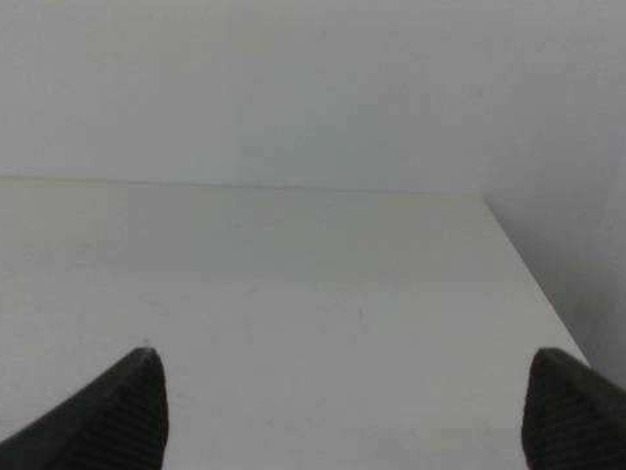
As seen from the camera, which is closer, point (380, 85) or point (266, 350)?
point (266, 350)

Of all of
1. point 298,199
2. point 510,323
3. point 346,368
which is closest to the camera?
point 346,368

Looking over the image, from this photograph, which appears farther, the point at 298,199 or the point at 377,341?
the point at 298,199

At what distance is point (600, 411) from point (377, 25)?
533 millimetres

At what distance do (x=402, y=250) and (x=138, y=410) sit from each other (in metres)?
0.456

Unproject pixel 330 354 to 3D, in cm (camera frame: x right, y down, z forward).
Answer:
(1.2, 8.1, 40.1)

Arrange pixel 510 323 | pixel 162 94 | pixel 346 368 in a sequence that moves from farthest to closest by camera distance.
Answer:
pixel 162 94 > pixel 510 323 > pixel 346 368

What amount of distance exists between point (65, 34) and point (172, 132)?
13.3 centimetres

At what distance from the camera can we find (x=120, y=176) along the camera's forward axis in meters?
0.633

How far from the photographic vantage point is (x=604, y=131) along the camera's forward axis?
63.4 cm

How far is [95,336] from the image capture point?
0.405 metres

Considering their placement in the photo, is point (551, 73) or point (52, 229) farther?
point (551, 73)

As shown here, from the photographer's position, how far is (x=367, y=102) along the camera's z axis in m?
0.606

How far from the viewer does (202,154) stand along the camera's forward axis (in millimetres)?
626

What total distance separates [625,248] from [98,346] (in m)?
0.532

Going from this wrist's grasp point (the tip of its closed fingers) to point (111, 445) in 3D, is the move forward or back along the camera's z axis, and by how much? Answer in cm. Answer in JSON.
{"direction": "back", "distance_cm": 2.7}

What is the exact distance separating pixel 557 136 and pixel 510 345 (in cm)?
30.5

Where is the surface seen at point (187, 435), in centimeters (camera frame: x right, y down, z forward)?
(-7.0, 11.2, 32.9)

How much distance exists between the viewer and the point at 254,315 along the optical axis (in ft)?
1.436

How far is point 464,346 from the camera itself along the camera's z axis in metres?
0.417

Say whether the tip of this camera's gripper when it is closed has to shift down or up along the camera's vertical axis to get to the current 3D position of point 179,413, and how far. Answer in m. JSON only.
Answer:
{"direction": "down", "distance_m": 0.071}

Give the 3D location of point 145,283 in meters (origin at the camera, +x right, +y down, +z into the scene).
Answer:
(-0.133, 0.039, 0.467)

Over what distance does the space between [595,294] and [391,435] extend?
44.9 centimetres

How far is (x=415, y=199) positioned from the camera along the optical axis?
2.131 ft

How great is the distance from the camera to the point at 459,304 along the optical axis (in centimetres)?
46.6

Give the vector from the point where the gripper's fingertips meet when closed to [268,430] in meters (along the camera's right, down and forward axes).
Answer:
(-0.032, 0.078, 0.217)

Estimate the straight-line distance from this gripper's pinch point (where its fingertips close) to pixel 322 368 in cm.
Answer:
27.3
